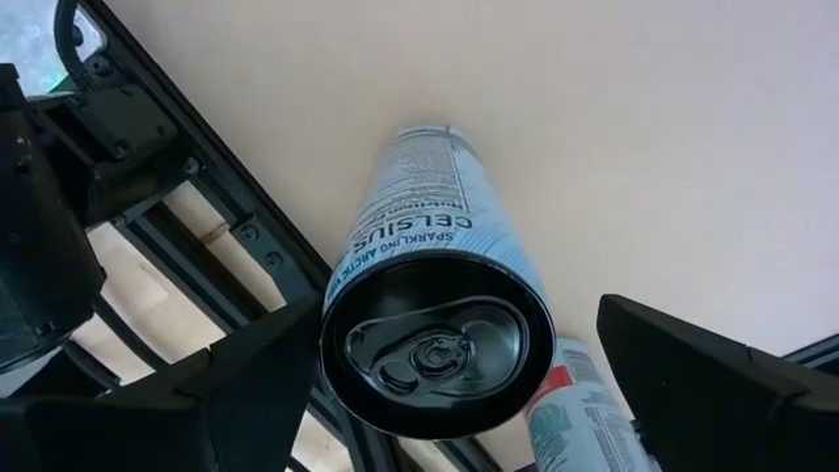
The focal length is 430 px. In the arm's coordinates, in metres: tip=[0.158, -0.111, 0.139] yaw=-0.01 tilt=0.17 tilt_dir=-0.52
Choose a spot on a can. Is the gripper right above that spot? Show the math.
Can: pixel (438, 336)
Spot straight below the gripper: (462, 313)
Error right in the image: about -0.009 m
Error up in the image: about 0.007 m, after correcting for the viewing angle (in raw pixels, the point is below the landing spot)
Image right, in the arm's axes = (cos(yaw), sin(yaw)) = (cos(-0.01), sin(-0.01)) = (1.000, -0.010)
Image up, in the arm's axes = (-sin(yaw), cos(yaw)) = (0.010, 1.000)
Move = error right * image right + error up * image up = -0.009 * (1.000, -0.010) + 0.007 * (0.010, 1.000) = (-0.009, 0.007) m
Goal = tip + move = (0.158, -0.111) + (-0.009, 0.007) = (0.149, -0.104) m
Length of the move = sqrt((-0.009)^2 + 0.007^2) = 0.011 m
Lined up (within 0.02 m)? 0.011 < 0.02, so yes
